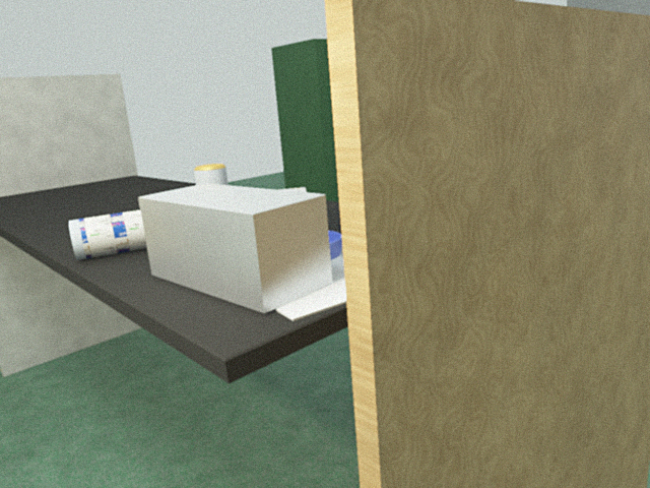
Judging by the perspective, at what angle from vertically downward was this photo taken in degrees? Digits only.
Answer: 74
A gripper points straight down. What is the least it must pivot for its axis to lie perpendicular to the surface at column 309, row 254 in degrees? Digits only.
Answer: 90
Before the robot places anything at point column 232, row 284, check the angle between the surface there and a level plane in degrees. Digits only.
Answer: 90
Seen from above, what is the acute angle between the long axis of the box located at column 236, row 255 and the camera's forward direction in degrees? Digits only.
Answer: 45
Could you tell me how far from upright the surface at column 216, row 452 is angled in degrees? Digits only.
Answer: 90
